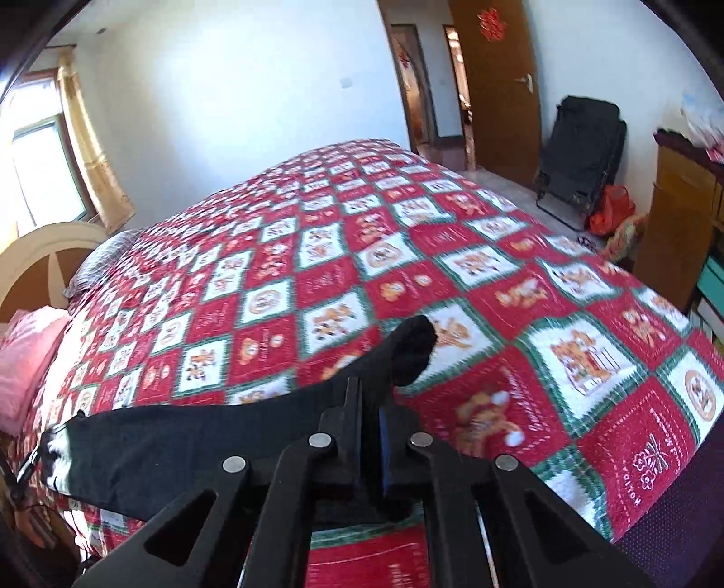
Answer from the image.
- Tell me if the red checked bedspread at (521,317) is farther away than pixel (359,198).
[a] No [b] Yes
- a
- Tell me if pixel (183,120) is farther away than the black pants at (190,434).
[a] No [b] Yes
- b
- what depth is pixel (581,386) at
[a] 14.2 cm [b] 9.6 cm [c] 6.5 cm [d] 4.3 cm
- a
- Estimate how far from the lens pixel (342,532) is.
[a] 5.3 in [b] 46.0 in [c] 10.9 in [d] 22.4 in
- a
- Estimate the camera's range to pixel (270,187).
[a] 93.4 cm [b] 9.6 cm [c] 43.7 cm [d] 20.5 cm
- a
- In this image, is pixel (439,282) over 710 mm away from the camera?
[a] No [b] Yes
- a
